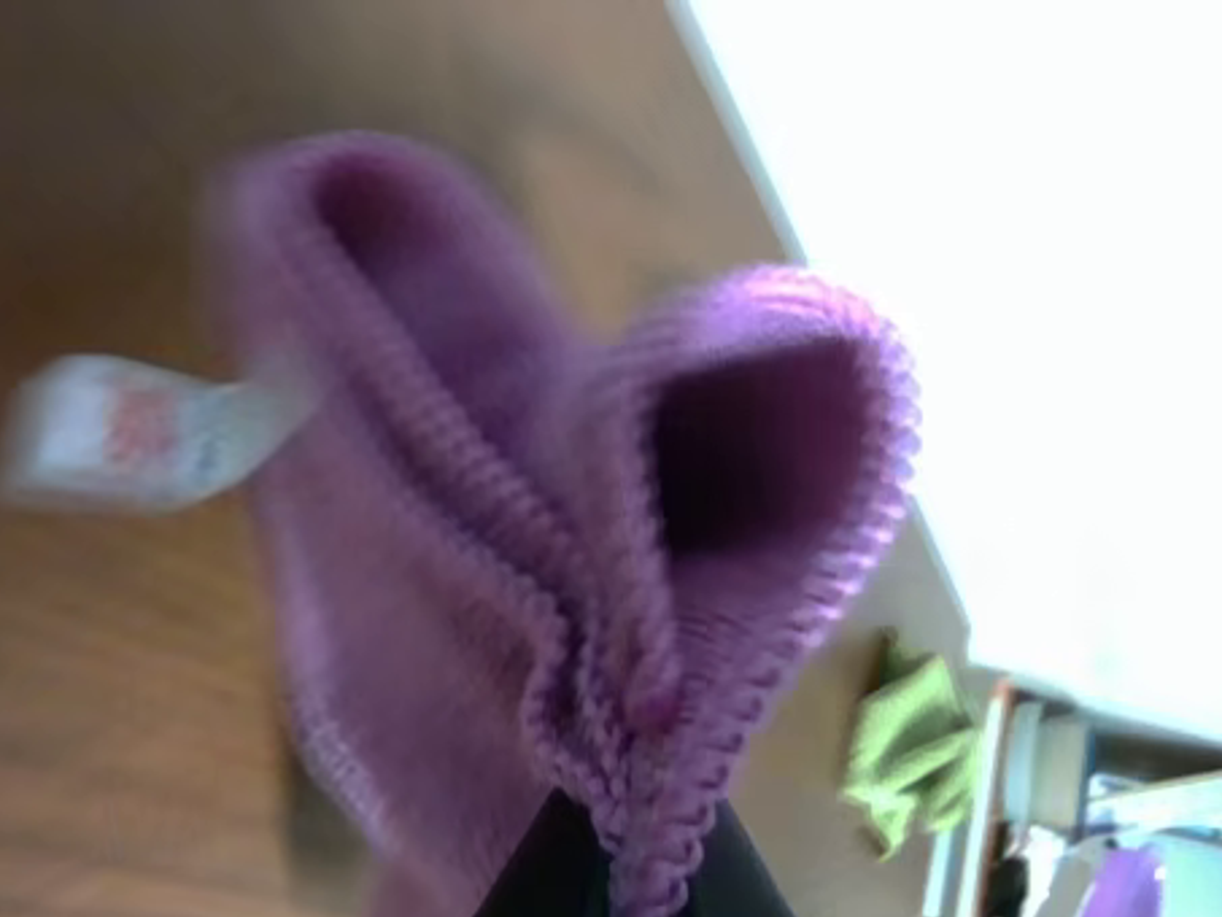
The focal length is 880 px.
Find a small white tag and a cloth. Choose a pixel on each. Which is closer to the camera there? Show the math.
Small white tag: pixel (138, 435), depth ~ 15.5 cm
Cloth: pixel (910, 778), depth ~ 57.9 cm
Depths: 15.5 < 57.9
Closer to the camera: small white tag
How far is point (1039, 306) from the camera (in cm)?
46.2
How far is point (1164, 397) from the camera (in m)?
0.514
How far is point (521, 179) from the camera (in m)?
0.240
